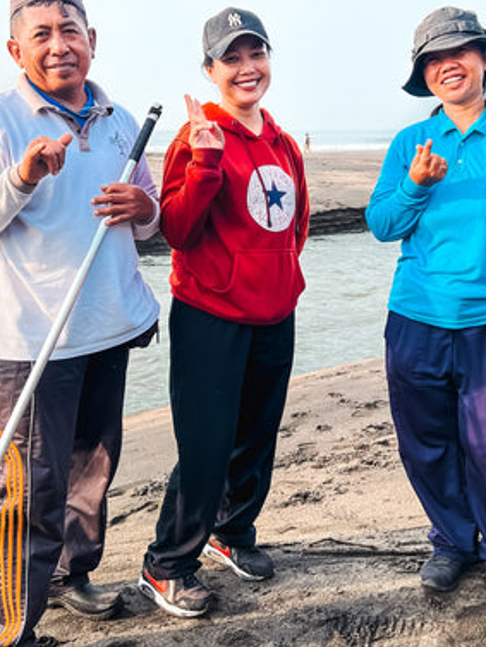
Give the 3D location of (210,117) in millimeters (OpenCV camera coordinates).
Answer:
(-109, -688, 2618)

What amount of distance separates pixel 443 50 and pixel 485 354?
1.02m

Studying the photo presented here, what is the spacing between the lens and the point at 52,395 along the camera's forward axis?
2307 mm

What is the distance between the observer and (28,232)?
2287 mm

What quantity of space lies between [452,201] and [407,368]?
60cm

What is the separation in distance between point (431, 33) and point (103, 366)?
60.0 inches

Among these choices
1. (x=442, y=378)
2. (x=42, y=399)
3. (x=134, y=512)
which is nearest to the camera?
(x=42, y=399)

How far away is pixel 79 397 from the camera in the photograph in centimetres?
246

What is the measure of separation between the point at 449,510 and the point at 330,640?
25.5 inches

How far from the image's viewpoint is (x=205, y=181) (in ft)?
7.90

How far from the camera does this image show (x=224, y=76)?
8.56ft

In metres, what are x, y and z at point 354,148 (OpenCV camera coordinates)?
(8.65, -13.58, 60.72)

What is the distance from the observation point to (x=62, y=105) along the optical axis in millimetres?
2366

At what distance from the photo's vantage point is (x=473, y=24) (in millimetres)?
2537

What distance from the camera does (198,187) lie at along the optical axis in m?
2.42

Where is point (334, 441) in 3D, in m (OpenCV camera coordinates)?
(0.54, 0.70, 4.76)

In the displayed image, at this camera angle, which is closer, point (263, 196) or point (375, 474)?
point (263, 196)

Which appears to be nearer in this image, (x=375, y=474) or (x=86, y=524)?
(x=86, y=524)

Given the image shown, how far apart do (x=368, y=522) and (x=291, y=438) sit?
1384mm

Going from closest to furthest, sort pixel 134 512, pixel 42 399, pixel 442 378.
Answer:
pixel 42 399 → pixel 442 378 → pixel 134 512

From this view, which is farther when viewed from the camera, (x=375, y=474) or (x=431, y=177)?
(x=375, y=474)

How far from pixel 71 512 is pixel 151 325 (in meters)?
0.71

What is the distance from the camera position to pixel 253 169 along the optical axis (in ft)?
8.58
